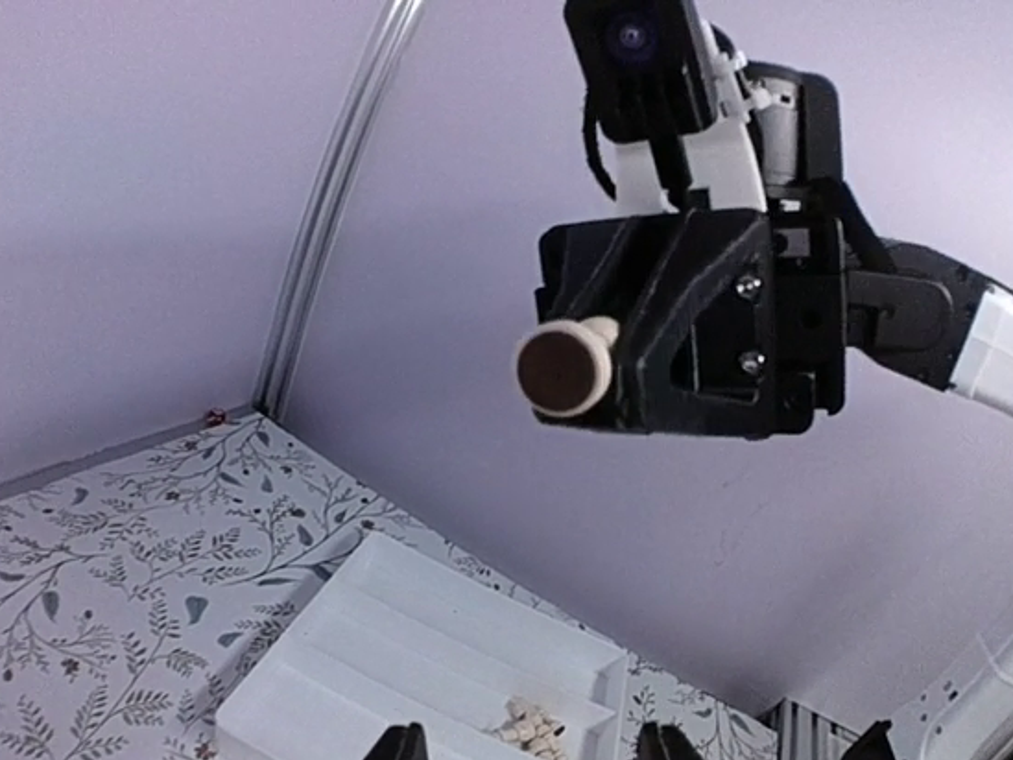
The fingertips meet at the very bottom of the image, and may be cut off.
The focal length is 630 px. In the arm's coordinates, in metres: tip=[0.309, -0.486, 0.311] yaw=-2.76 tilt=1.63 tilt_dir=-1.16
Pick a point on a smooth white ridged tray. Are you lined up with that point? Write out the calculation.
Smooth white ridged tray: at (403, 641)
Spot straight below the gripper: below the picture
Offset right in the picture ≈ 0.005 m
Offset up in the picture ≈ 0.324 m
Picture right, in the arm's axes = (cos(yaw), sin(yaw)) = (cos(-2.76), sin(-2.76)) = (-0.928, -0.372)
Picture up, in the arm's axes = (-sin(yaw), cos(yaw)) = (0.372, -0.928)
Move = offset right × picture right + offset up × picture up = 0.005 × (-0.928, -0.372) + 0.324 × (0.372, -0.928) = (0.116, -0.303) m
Target = tip + move = (0.309, -0.486) + (0.116, -0.303) = (0.425, -0.789) m
Length of the move = √(0.116² + (-0.303)²) = 0.324 m
Lined up (within 0.02 m)? 0.324 ≥ 0.02, so no
